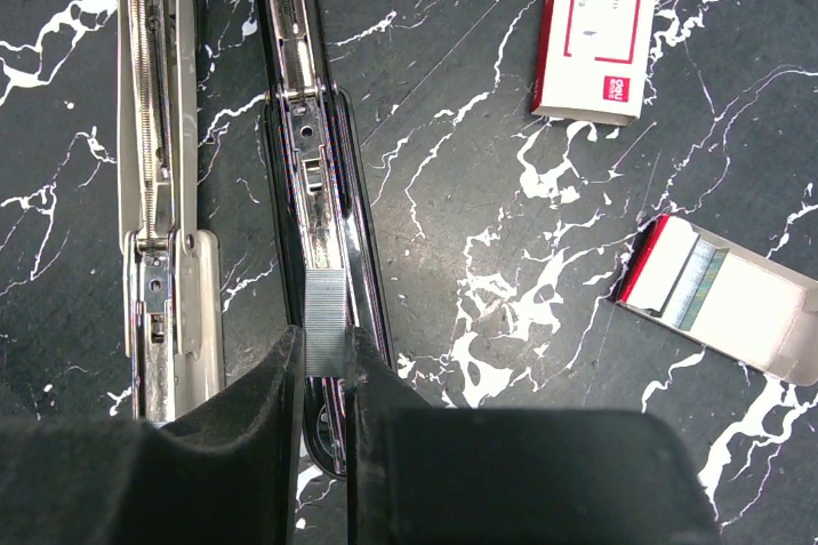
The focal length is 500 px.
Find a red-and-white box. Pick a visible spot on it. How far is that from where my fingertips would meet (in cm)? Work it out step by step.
Where the fingertips would meet: at (325, 338), depth: about 14.9 cm
Red-and-white box: at (594, 31), depth: about 18.9 cm
Forward = object depth - fingertip depth = 18.9 - 14.9 = 4.0 cm
Right of the fingertips: about 10.2 cm
Down from the fingertips: about -11.3 cm
Total distance = sqrt(forward^2 + right^2 + down^2) = sqrt(4.0^2 + 10.2^2 + (-11.3)^2) = 15.7 cm
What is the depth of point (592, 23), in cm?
18.9
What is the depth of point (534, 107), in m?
0.197
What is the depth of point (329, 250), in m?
0.175
